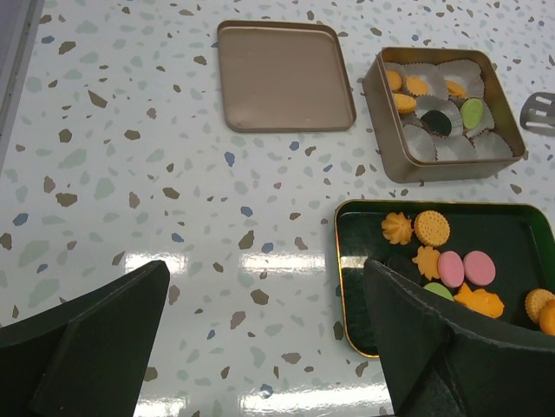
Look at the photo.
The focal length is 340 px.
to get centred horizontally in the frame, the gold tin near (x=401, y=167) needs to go left.
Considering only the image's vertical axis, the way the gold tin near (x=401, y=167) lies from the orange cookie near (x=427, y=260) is up.
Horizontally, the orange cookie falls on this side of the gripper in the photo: right
